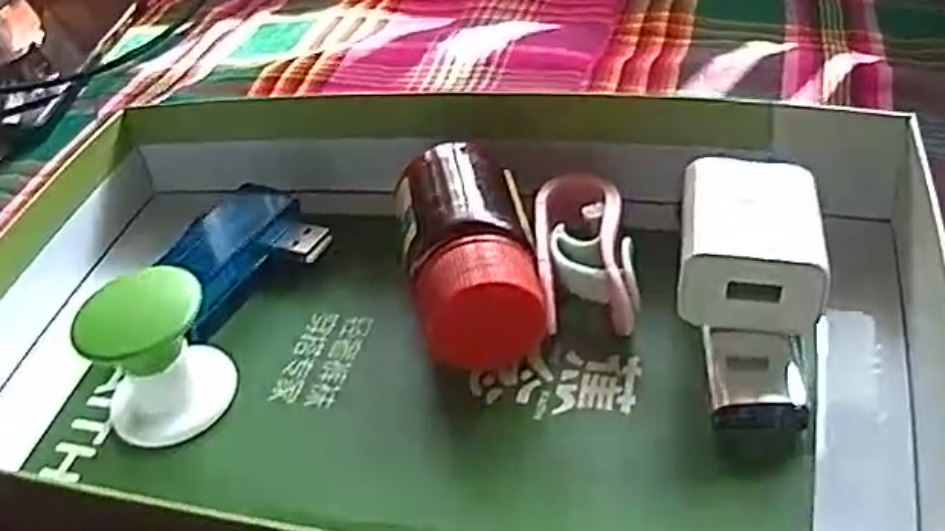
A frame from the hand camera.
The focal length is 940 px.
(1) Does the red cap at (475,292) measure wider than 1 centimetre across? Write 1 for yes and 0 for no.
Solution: 1
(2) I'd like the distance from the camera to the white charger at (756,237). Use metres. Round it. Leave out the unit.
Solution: 0.20
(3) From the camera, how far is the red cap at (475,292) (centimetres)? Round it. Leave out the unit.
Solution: 20
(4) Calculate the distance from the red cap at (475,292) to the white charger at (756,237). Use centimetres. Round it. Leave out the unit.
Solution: 6
